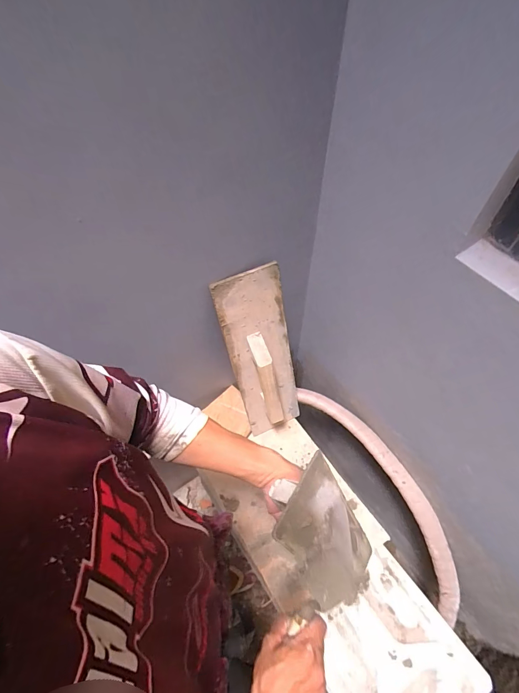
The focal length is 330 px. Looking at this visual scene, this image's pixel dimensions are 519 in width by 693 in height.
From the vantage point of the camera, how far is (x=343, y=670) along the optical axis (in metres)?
0.708

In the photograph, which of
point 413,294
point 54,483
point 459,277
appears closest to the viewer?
point 54,483

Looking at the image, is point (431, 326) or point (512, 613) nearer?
point (431, 326)

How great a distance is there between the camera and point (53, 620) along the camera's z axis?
0.187 m

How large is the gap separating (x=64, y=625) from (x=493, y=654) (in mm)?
1325

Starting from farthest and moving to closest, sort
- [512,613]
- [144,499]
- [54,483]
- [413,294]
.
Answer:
1. [512,613]
2. [413,294]
3. [144,499]
4. [54,483]

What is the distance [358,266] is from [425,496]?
61.7 cm

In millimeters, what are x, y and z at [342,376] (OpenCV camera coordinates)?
(236, 87, 942)

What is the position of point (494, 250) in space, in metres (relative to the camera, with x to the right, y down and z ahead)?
(0.334, -0.137, 0.468)

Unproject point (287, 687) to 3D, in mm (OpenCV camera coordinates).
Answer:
(32, 402, 389)

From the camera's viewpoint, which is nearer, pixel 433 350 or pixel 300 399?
pixel 433 350

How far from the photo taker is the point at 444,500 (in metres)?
0.805

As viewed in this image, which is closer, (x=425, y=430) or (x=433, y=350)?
(x=433, y=350)

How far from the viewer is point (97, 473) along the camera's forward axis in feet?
0.839

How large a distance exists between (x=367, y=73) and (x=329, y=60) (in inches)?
2.58

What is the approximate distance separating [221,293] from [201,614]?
49.3cm

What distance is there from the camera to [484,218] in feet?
1.425

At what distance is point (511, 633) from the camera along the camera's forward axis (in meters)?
0.826

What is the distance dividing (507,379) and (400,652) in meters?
0.624

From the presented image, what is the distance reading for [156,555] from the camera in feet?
0.923

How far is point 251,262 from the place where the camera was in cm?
67.0

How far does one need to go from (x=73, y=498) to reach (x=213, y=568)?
261mm

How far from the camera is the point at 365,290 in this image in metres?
0.742
